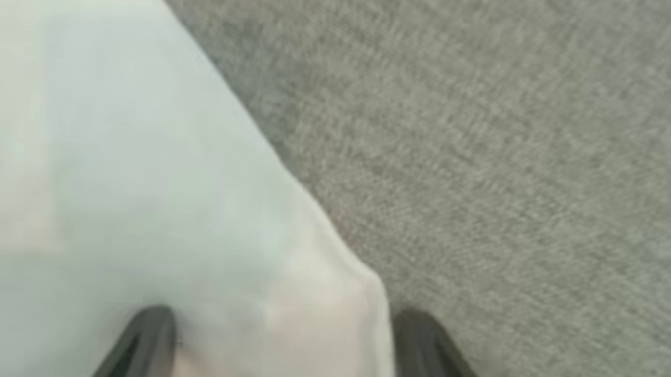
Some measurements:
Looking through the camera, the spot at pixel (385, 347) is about 9.3 cm away.
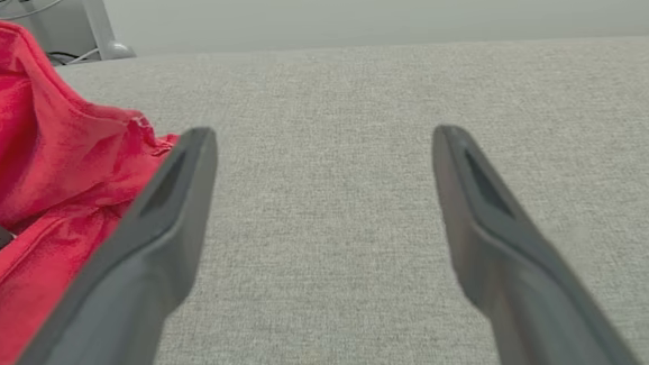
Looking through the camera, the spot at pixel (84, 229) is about 25.8 cm away.
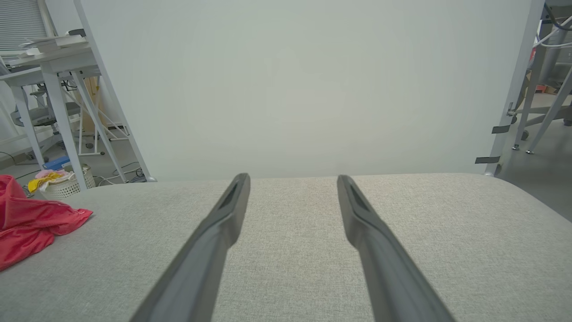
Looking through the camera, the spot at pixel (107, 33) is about 64.4 cm away.
